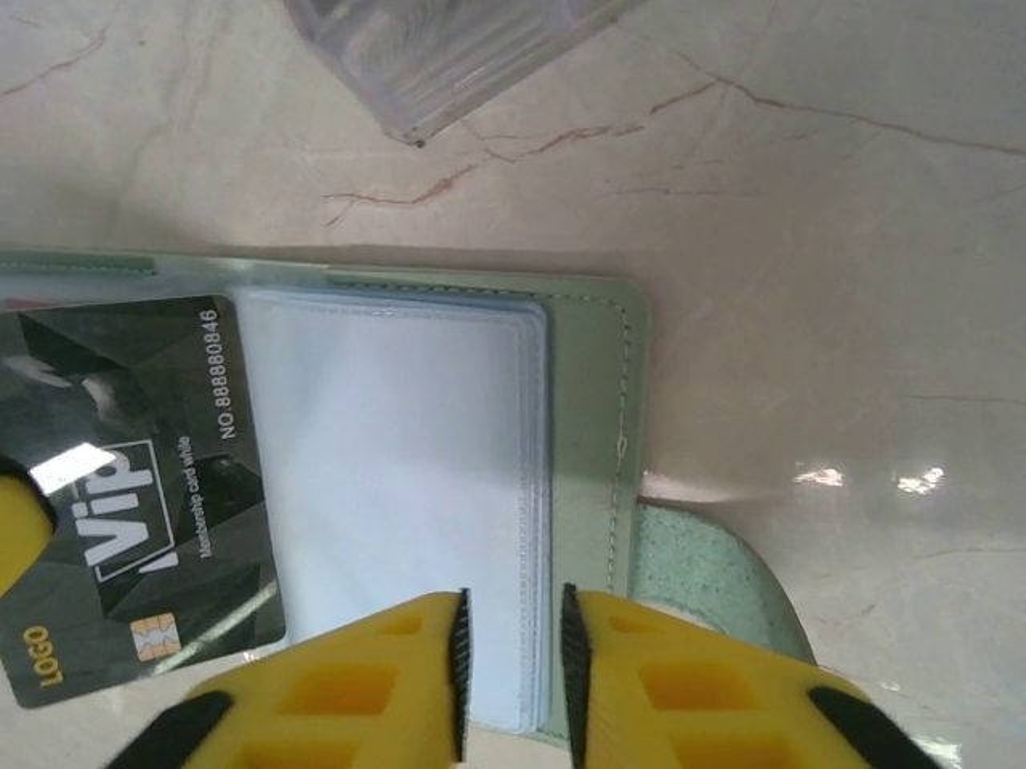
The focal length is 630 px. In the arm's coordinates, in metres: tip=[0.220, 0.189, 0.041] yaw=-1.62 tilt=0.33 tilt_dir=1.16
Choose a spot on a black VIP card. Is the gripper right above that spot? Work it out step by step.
Black VIP card: at (145, 497)
Spot straight below the gripper: (565, 512)
Error right in the picture ~ -0.082 m
Error up in the picture ~ 0.001 m
Picture right, in the arm's axes = (cos(yaw), sin(yaw)) = (cos(-1.62), sin(-1.62)) = (-0.049, -0.999)
Picture up, in the arm's axes = (-sin(yaw), cos(yaw)) = (0.999, -0.049)
Move = error right * picture right + error up * picture up = -0.082 * (-0.049, -0.999) + 0.001 * (0.999, -0.049) = (0.005, 0.082) m
Target = tip + move = (0.220, 0.189) + (0.005, 0.082) = (0.225, 0.271) m
Distance to move = sqrt(0.005**2 + 0.082**2) = 0.082 m
Lined up (within 0.02 m)? 0.082 >= 0.02, so no
